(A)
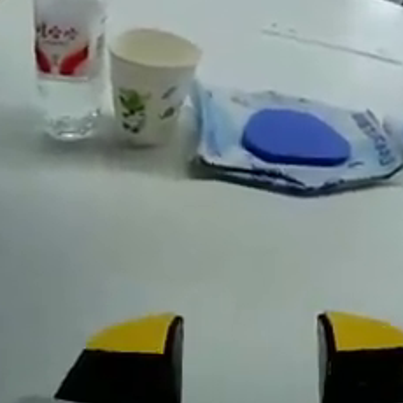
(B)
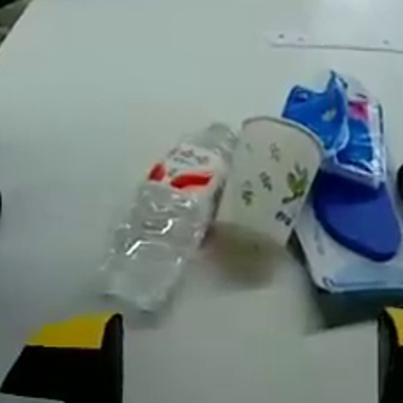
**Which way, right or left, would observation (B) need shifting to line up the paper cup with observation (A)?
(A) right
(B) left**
(B) left

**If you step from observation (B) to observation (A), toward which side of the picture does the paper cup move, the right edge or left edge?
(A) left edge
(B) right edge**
(A) left edge

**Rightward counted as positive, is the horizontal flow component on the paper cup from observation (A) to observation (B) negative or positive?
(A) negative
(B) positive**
(B) positive

